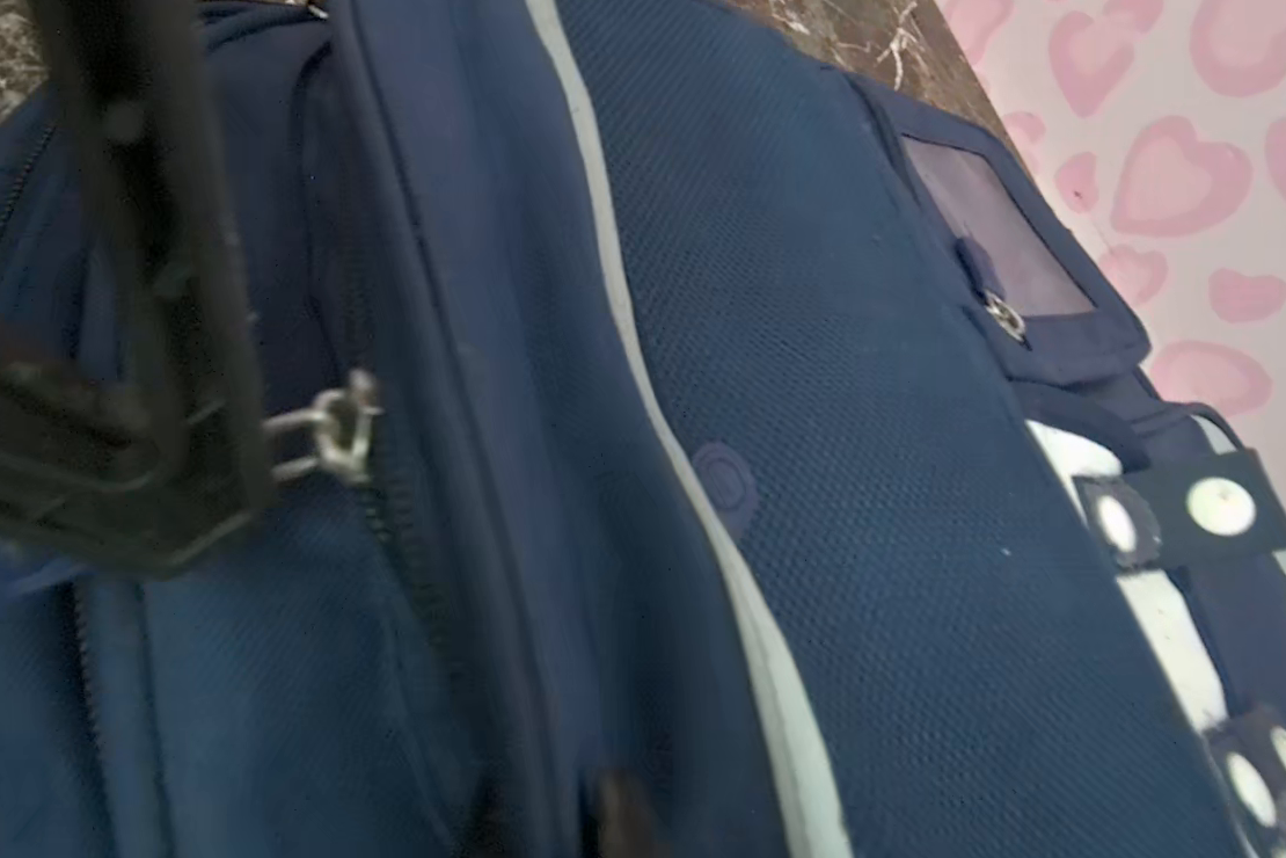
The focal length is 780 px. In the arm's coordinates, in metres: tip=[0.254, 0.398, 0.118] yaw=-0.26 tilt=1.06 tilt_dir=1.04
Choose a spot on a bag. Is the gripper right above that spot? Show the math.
Bag: pixel (912, 702)
Going straight down, the gripper lands at: (543, 760)
Offset right in the picture ≈ 0.071 m
Offset up in the picture ≈ 0.009 m
Picture right, in the arm's axes = (cos(yaw), sin(yaw)) = (cos(-0.26), sin(-0.26)) = (0.966, -0.257)
Picture up, in the arm's axes = (-sin(yaw), cos(yaw)) = (0.257, 0.966)
Move = offset right * picture right + offset up * picture up = 0.071 * (0.966, -0.257) + 0.009 * (0.257, 0.966) = (0.071, -0.010) m
Target = tip + move = (0.254, 0.398) + (0.071, -0.010) = (0.325, 0.388) m
Distance to move = sqrt(0.071^2 + (-0.010)^2) = 0.072 m
Lined up (within 0.02 m)? 0.072 >= 0.02, so no
